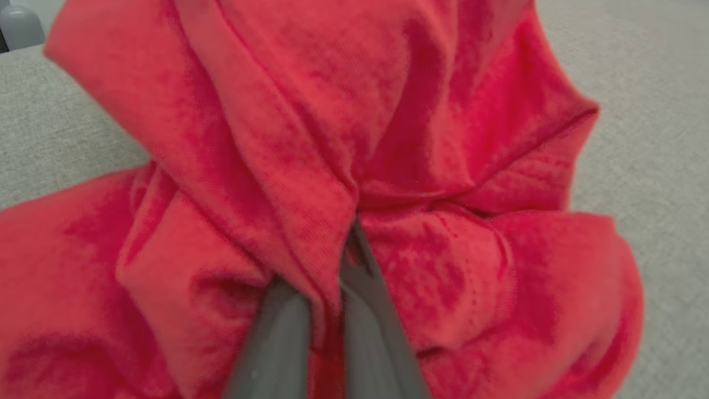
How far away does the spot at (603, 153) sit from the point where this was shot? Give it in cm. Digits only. 18.9
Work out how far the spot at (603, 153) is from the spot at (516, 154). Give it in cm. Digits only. 9.9
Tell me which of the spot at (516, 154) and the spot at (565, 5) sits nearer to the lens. spot at (516, 154)
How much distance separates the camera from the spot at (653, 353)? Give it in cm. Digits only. 12.6
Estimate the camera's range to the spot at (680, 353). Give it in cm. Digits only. 12.8
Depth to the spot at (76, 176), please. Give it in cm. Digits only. 13.1
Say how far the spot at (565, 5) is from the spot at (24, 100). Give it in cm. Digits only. 37.7
